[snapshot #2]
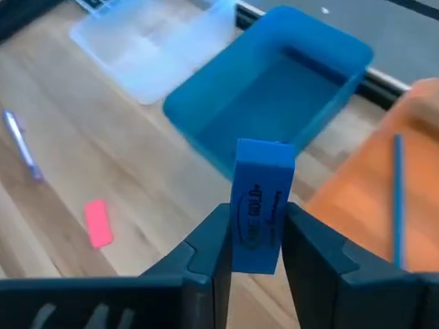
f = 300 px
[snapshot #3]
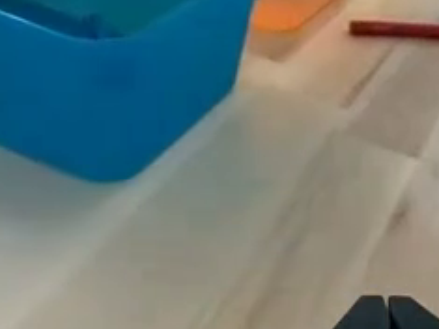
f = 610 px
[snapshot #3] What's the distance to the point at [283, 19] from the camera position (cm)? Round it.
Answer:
37 cm.
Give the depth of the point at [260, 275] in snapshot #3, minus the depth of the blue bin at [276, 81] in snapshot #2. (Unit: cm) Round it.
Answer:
-13 cm.
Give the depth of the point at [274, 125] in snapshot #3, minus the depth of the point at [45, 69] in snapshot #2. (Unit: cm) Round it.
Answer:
-14 cm.
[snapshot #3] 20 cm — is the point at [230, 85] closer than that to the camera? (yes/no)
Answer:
No.
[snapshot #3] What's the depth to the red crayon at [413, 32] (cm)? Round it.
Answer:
38 cm.
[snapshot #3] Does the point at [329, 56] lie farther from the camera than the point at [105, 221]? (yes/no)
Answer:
Yes.
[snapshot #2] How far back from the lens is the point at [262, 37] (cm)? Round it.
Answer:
33 cm.
